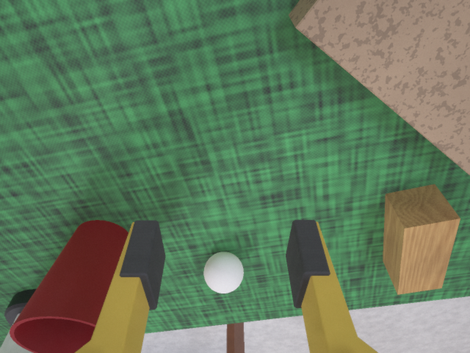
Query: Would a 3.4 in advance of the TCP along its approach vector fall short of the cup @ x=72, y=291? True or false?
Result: False.
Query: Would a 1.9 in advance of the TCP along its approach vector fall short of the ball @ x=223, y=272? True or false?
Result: True.
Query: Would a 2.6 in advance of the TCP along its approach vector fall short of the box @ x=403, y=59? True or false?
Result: True.
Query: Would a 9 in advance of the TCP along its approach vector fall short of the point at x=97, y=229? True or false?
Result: False.
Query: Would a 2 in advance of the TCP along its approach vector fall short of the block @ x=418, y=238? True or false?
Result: True.
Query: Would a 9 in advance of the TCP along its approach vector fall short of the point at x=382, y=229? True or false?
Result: False.
